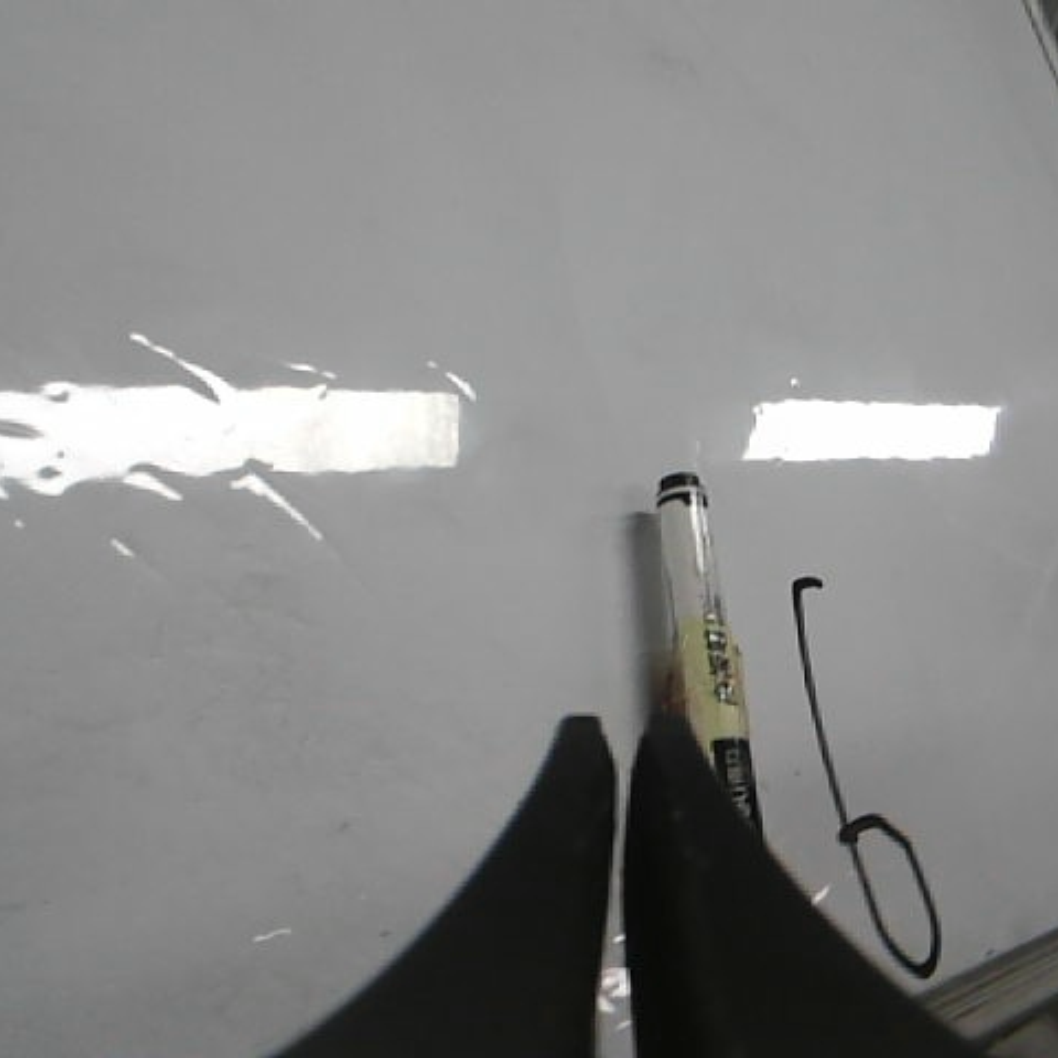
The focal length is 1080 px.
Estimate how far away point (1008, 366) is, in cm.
49.0
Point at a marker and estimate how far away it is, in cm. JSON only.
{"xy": [697, 616], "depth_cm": 30.6}
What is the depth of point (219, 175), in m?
0.284
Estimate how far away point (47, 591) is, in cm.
22.5
